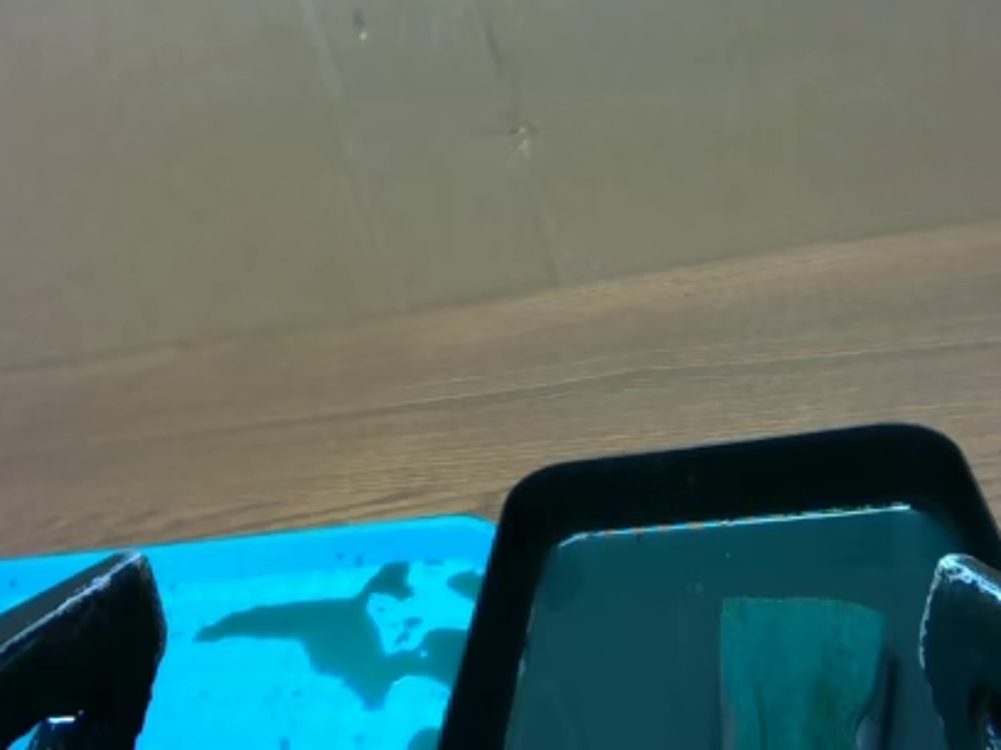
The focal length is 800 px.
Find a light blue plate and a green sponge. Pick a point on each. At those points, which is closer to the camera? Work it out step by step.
Light blue plate: pixel (318, 615), depth ≈ 37.3 cm
Green sponge: pixel (800, 643), depth ≈ 25.9 cm
Comparison: 25.9 < 37.3
Closer to the camera: green sponge
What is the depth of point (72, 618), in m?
0.078
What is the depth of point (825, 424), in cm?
41.1
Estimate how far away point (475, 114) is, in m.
0.621
